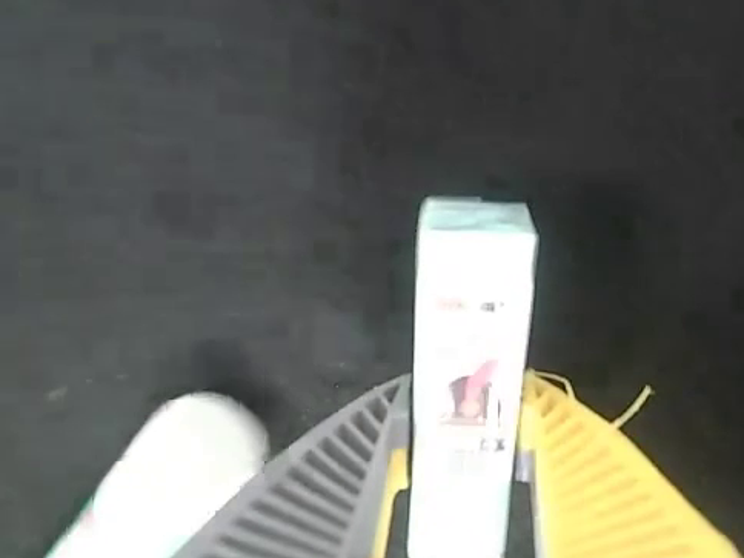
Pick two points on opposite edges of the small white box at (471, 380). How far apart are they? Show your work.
Actual size ≈ 1.7 cm
Endpoints: (413, 378), (521, 383)
Apparent size = √((521 − 413)² + (383 − 378)²) = 108 px
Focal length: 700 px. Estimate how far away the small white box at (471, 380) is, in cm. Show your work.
Depth = focal length × actual size / apparent size = 700 × 1.7 / 108 = 11.0 cm
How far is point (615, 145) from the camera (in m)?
0.12
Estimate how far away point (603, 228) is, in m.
0.13
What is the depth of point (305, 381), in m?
0.14
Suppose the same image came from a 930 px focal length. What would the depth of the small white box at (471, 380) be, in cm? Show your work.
Depth = focal length × actual size / apparent size = 930 × 1.7 / 108 = 14.6 cm
